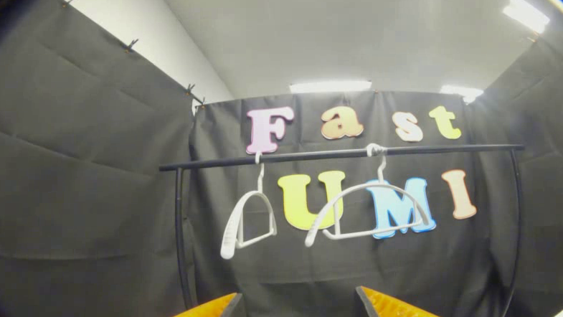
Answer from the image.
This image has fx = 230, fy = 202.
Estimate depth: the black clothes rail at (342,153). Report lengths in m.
approximately 0.46 m
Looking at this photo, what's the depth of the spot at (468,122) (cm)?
approximately 102 cm
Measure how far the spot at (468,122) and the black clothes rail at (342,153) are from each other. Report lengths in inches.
approximately 46 in
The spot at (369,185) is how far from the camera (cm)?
approximately 38 cm
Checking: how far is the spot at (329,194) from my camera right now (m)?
approximately 1.03 m
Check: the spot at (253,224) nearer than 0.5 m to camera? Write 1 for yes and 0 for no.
0
